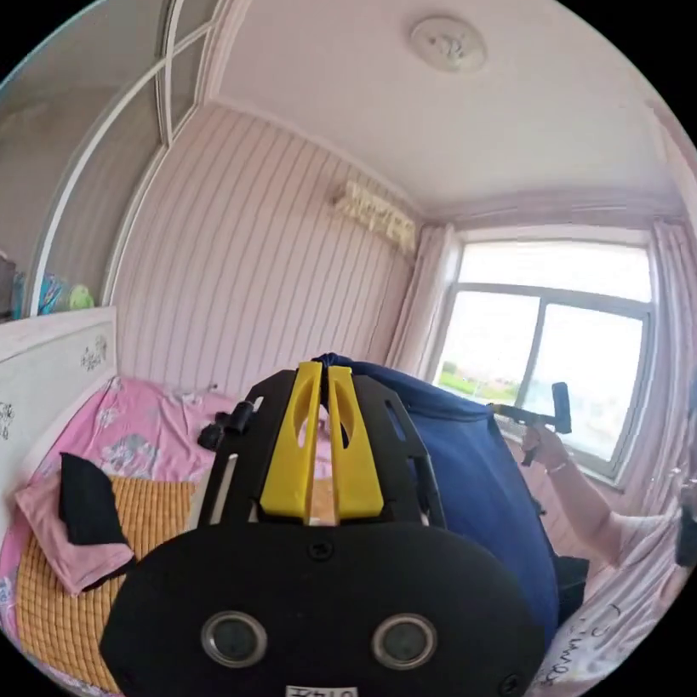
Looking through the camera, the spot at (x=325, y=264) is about 2.49 m away.
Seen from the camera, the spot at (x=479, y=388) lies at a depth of 2.60 m.
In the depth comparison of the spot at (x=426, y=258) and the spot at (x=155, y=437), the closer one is the spot at (x=155, y=437).
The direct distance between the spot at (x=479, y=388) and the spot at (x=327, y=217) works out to 2.59 m.
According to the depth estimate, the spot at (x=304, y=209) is 2.22 m from the camera.
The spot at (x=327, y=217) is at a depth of 2.37 m.
